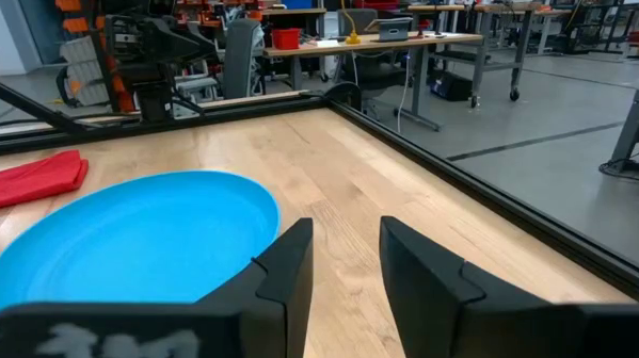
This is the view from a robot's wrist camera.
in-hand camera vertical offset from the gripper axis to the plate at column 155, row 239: 135 mm down
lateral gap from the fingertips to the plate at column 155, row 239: 174 mm left
